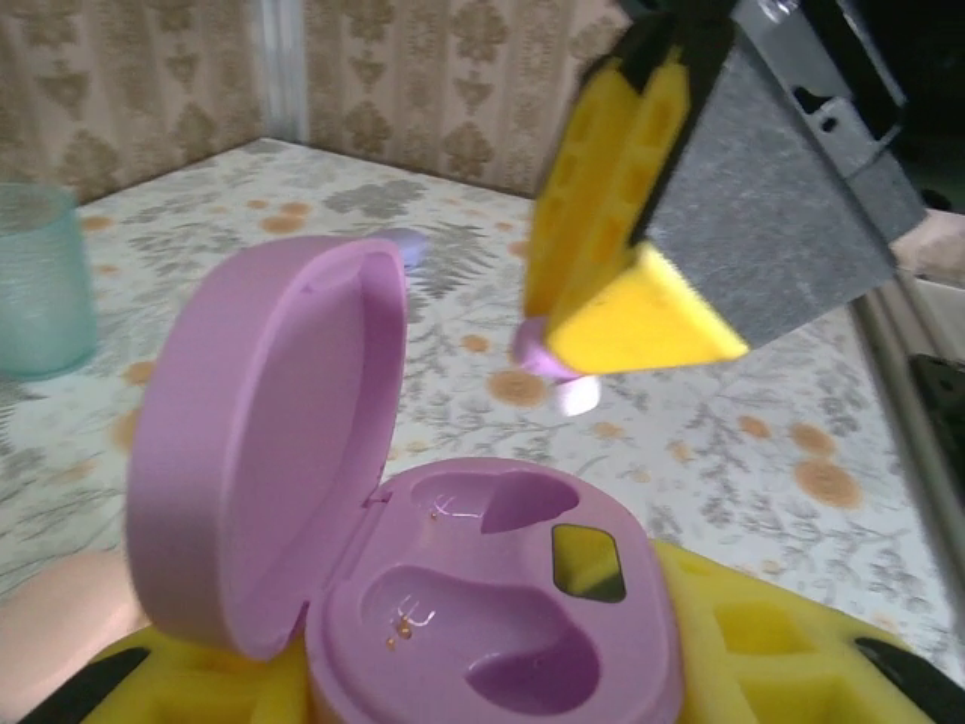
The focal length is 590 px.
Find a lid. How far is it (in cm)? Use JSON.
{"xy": [272, 438], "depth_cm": 6.5}
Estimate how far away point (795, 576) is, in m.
0.302
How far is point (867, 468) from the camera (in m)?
0.377
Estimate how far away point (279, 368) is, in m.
0.065
